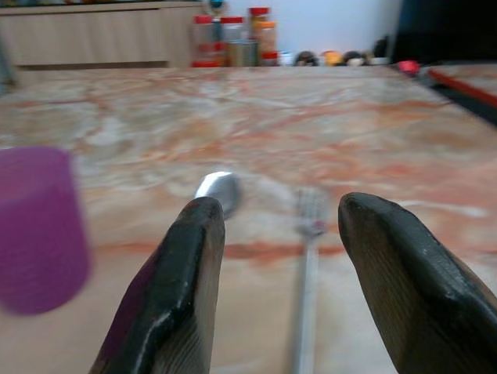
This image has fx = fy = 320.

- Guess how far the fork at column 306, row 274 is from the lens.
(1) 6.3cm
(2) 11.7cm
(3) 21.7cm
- 3
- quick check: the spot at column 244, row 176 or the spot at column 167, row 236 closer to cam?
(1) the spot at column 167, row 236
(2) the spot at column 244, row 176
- 1
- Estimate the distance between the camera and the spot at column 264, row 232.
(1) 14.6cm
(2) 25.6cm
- 2
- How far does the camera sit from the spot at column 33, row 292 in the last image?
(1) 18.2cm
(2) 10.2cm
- 1
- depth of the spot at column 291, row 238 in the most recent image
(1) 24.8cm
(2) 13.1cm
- 1
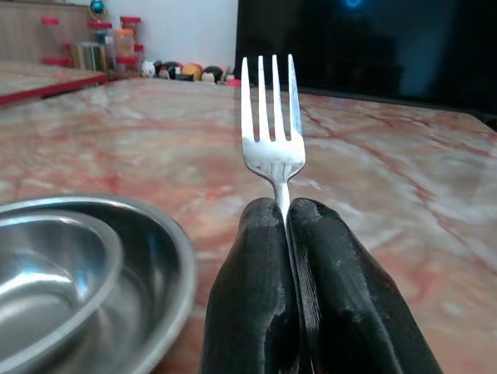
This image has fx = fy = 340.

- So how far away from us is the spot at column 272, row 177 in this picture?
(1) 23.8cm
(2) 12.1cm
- 2
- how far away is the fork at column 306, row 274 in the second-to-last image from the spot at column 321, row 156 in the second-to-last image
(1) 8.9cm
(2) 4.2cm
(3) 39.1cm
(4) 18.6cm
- 4
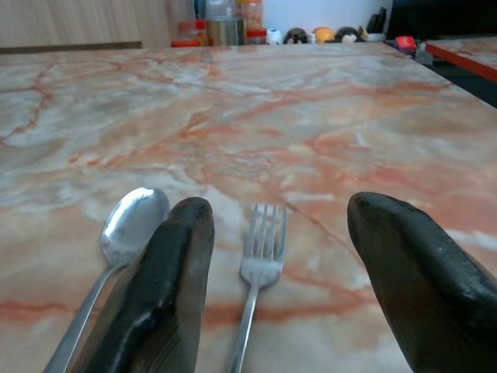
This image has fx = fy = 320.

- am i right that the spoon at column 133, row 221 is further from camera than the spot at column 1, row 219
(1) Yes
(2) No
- 2
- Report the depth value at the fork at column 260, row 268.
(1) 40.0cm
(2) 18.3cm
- 2
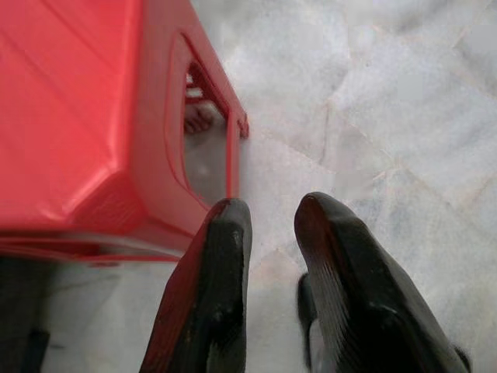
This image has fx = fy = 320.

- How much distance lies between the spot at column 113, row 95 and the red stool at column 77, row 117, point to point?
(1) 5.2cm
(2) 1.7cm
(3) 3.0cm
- 3
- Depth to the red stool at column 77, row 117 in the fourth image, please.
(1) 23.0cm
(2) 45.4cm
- 1
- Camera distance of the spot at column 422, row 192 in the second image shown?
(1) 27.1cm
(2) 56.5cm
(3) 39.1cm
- 3
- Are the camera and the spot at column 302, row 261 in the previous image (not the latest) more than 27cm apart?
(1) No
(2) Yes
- 1
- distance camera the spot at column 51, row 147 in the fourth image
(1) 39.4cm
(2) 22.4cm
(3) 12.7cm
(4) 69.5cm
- 2
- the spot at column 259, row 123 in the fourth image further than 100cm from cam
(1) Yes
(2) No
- 2
